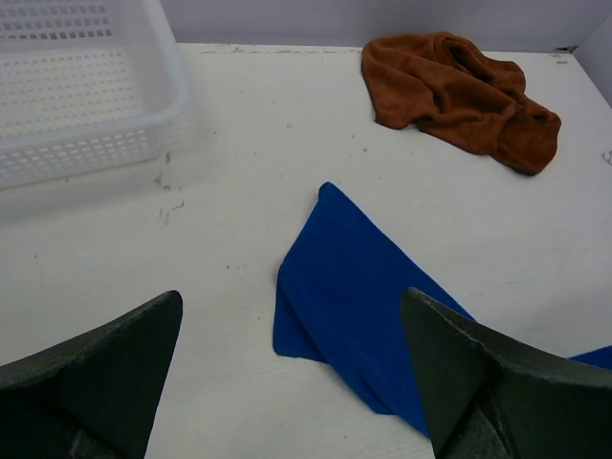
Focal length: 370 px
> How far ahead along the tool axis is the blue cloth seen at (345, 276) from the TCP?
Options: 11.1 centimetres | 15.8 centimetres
15.8 centimetres
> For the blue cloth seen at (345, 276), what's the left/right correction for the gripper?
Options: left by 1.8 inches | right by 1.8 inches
right by 1.8 inches
